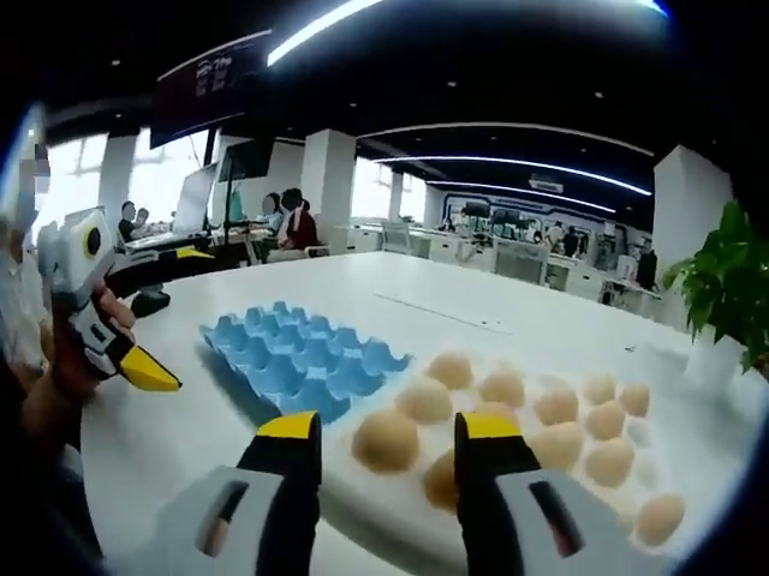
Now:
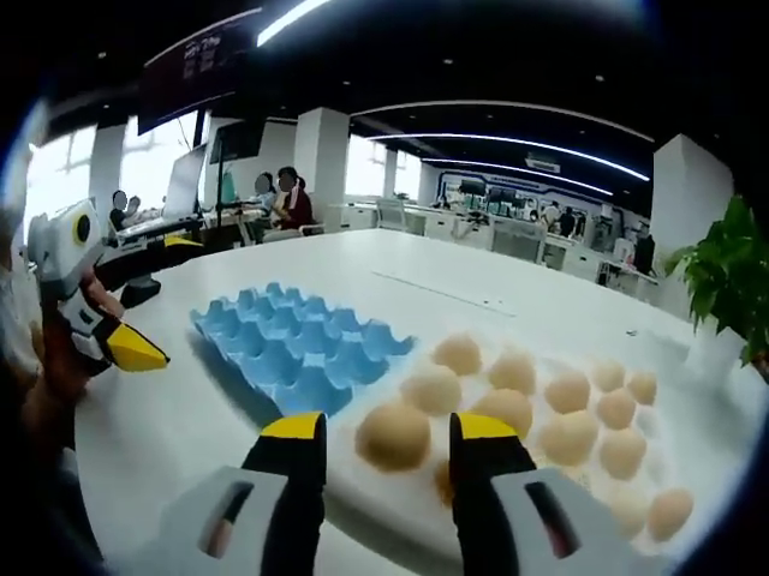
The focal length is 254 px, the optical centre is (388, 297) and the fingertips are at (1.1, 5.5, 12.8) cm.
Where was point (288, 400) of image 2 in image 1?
[292, 408]
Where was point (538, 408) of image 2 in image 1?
[526, 420]
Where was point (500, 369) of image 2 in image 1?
[490, 383]
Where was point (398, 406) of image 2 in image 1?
[391, 414]
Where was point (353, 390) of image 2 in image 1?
[351, 401]
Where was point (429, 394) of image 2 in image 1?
[421, 405]
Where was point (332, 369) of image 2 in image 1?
[333, 382]
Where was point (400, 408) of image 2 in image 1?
[393, 416]
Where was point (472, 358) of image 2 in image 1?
[464, 373]
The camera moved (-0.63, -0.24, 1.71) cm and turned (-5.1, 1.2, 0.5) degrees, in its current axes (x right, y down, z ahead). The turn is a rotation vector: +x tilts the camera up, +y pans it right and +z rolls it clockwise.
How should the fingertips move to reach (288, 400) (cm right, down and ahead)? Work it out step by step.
In image 1: (292, 408)
Lens distortion: too large to triangulate
Depth ≈ 16.0 cm
Right of the camera ≈ -7.1 cm
Down from the camera ≈ 7.3 cm
From the fingertips = (right, down, depth) - fingertips = (-7.1, 7.3, 16.0) - (1.1, 5.5, 12.8) = (-8.2, 1.8, 3.2) cm
If I closed now, would that point be between the fingertips? no
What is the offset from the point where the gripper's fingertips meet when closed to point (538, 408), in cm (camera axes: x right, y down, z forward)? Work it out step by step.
In image 1: (526, 420)
Lens distortion: too large to triangulate
Depth ≈ 15.4 cm
Right of the camera ≈ 11.4 cm
Down from the camera ≈ 8.4 cm
From the fingertips = (right, down, depth) - fingertips = (11.4, 8.4, 15.4) - (1.1, 5.5, 12.8) = (10.3, 2.9, 2.6) cm
If I closed now, would that point be between the fingertips? no
